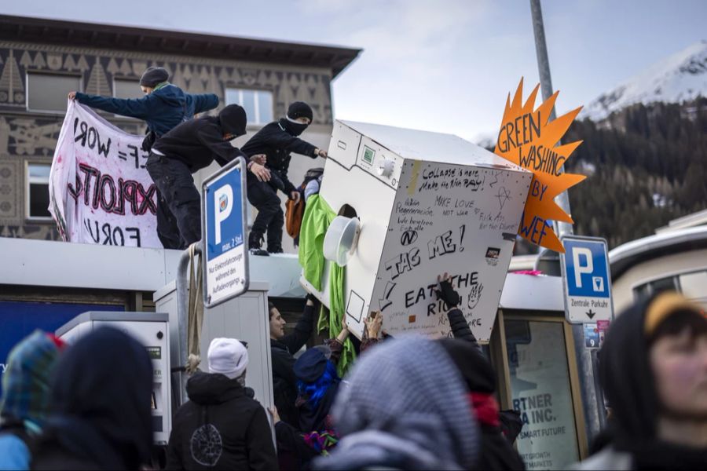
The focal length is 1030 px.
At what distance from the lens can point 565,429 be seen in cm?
1175

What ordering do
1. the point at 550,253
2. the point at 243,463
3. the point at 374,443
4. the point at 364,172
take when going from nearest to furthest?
1. the point at 374,443
2. the point at 243,463
3. the point at 364,172
4. the point at 550,253

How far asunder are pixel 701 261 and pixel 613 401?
24678mm

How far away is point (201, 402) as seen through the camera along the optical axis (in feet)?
18.6

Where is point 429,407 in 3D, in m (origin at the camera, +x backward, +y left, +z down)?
(-2.76, -0.20, 0.46)

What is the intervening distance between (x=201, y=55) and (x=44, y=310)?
94.6 feet

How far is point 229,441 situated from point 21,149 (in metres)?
30.0

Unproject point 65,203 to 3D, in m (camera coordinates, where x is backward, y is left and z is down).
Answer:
(-9.87, 2.76, -0.31)

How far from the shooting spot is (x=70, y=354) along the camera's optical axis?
3061 mm

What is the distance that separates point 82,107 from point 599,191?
60.7 m

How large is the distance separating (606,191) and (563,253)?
60389mm

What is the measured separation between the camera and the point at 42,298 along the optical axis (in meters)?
8.03

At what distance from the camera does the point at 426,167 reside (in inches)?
319

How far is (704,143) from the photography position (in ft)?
210

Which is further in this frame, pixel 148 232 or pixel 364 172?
pixel 148 232

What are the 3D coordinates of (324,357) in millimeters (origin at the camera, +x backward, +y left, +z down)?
(-7234, 202, 859)

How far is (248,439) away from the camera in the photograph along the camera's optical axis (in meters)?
5.59

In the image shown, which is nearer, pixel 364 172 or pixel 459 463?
pixel 459 463

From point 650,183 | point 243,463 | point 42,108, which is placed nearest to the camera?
point 243,463

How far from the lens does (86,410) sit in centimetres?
300

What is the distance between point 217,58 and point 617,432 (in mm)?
34480

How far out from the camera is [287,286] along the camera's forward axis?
9266mm

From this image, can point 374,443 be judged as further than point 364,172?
No
